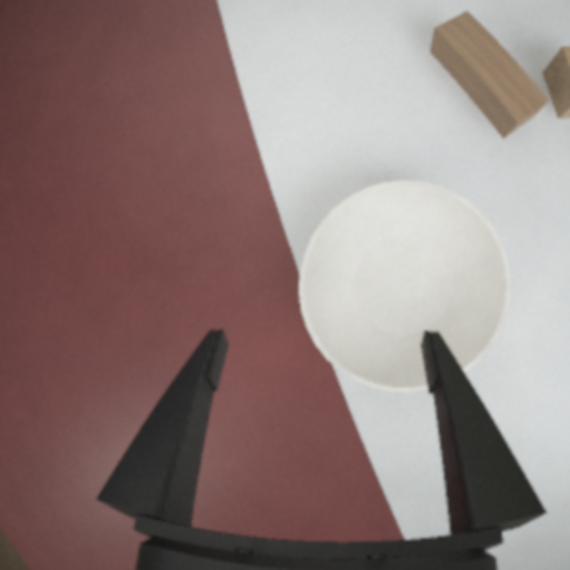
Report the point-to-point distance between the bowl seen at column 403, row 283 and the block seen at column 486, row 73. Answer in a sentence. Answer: My estimate is 0.160 metres.
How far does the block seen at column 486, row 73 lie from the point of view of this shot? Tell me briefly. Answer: Depth: 0.196 metres.
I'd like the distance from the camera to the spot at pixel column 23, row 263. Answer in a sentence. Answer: The depth is 0.353 metres.
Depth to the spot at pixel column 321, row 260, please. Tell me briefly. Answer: Depth: 0.241 metres.
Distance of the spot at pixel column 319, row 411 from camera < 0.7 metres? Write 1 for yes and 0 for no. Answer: 1
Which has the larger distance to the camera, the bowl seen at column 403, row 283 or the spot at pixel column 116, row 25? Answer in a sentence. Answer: The spot at pixel column 116, row 25 is more distant.
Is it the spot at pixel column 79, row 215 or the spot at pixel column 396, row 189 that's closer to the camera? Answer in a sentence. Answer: Pretty sure it's the spot at pixel column 396, row 189.
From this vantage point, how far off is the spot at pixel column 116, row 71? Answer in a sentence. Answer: The depth is 0.314 metres.
